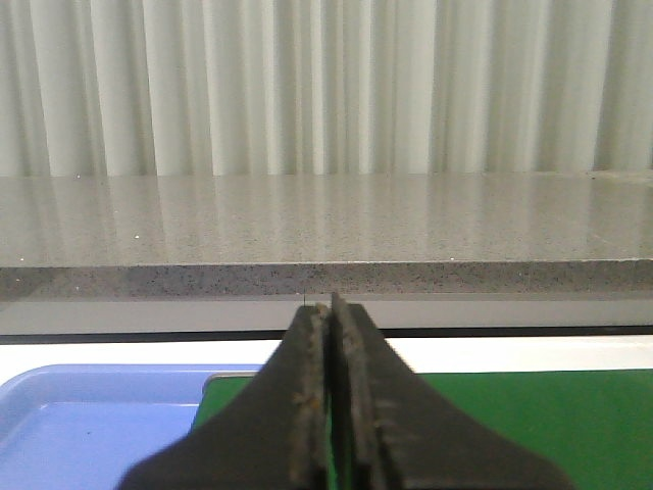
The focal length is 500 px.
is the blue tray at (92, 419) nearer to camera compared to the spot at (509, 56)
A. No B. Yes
B

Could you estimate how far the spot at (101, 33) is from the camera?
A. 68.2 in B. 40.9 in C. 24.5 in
B

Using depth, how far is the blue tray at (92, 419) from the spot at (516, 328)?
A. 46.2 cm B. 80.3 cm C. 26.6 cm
A

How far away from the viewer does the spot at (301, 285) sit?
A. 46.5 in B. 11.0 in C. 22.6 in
C

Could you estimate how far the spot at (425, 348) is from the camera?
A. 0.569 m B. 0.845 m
A

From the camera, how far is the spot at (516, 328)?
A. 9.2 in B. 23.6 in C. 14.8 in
B

